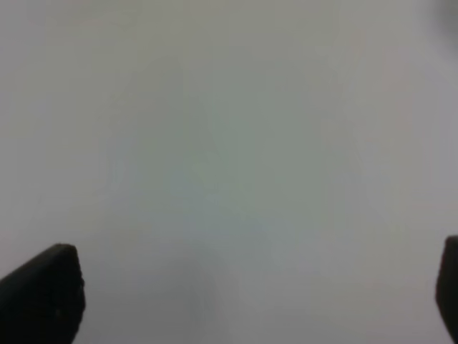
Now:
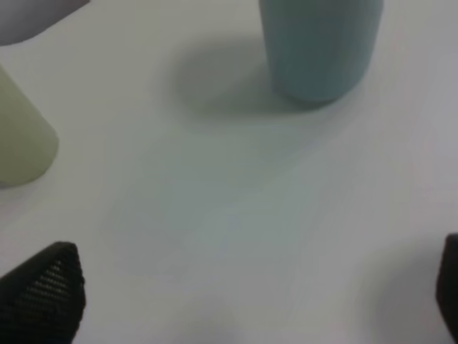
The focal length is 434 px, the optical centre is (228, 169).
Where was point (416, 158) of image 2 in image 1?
out of view
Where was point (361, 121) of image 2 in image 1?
out of view
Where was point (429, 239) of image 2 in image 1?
out of view
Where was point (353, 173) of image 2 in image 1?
out of view
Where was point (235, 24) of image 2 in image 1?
out of view
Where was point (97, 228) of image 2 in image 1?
out of view
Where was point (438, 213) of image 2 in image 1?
out of view
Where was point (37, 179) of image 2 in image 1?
out of view
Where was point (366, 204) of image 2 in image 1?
out of view
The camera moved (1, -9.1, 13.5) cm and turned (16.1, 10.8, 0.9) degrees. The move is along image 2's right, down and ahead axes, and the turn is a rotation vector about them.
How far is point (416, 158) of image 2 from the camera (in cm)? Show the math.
Match in image 1: out of view, so can't triangulate
Depth by eye ~ 19.7 cm
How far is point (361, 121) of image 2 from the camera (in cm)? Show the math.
Match in image 1: out of view, so can't triangulate
Depth by eye ~ 21.1 cm
